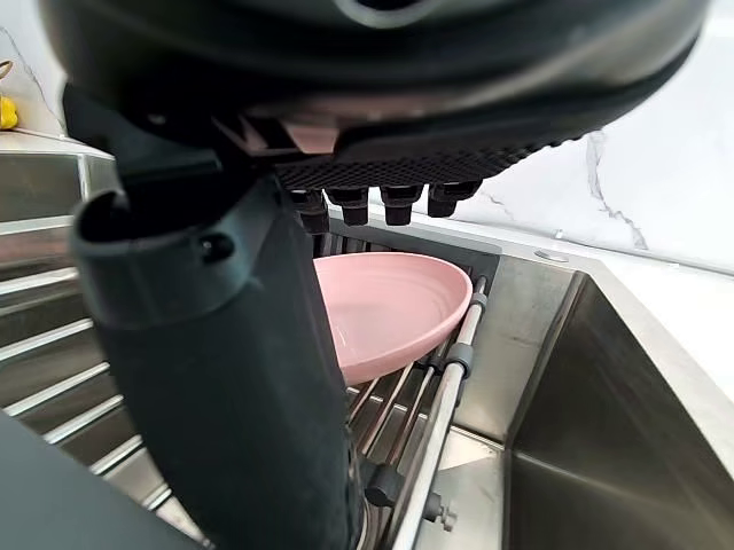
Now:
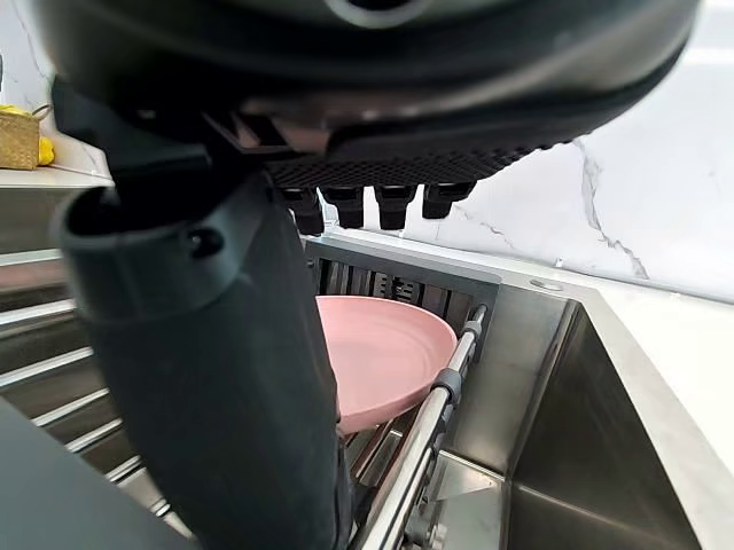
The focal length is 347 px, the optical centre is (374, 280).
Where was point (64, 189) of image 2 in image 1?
[31, 155]
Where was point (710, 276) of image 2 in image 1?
[709, 247]
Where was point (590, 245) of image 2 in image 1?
[591, 216]
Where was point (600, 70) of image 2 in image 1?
on the gripper
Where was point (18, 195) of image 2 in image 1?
out of view
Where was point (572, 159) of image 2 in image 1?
hidden
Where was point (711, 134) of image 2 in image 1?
[720, 100]
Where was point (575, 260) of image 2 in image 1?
[575, 231]
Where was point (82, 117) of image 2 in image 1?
on the gripper
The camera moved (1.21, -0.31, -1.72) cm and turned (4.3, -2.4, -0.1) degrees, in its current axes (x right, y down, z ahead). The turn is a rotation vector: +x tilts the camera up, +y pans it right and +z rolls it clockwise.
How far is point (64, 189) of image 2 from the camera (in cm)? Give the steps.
In image 1: (31, 155)
Lens distortion: small
Without the rotation = (31, 155) rotated by (-4.3, 2.4, 0.1) degrees = (66, 187)
Disparity in x = 66 - 64 = 2 px, too small to triangulate
Depth by eye ≈ 56.0 cm
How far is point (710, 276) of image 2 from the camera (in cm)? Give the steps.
In image 1: (709, 247)
Lens distortion: small
Without the rotation = (709, 247) rotated by (-4.3, 2.4, 0.1) degrees = (737, 273)
Disparity in x = 737 - 710 = 27 px
Pixels from centre = 737 - 374 = 363 px
Depth = (focal length × move right - pixels from centre × move ahead) / disparity = (347 × 1.21 - 363 × (-1.72)) / 27 = (419.87 - (-624.36)) / 27 = 1044.23 / 27 = 38.7 cm
